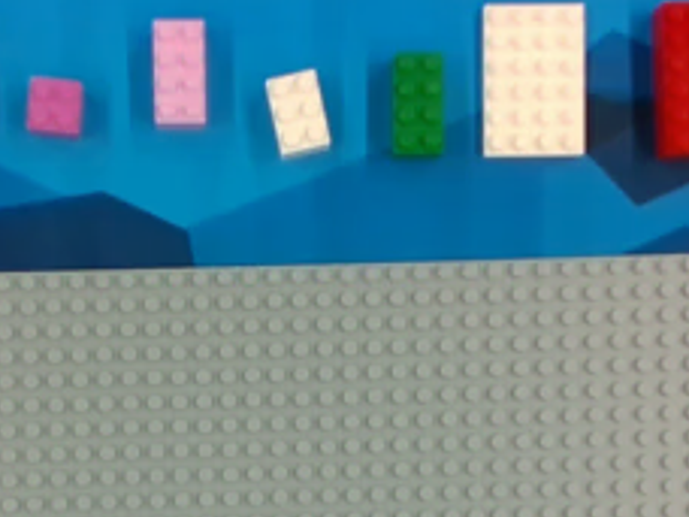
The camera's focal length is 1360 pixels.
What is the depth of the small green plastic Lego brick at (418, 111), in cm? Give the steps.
Physical size ≈ 3.2 cm
Opposite edges: (418, 55), (418, 155)
Apparent size = 155 − 55 = 100 px
Distance from the camera = focal length × physical size ÷ apparent size = 1360 × 3.2 ÷ 100 = 43.5 cm
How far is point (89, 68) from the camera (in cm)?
44.5
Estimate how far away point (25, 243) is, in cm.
44.5
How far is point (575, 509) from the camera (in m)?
0.448
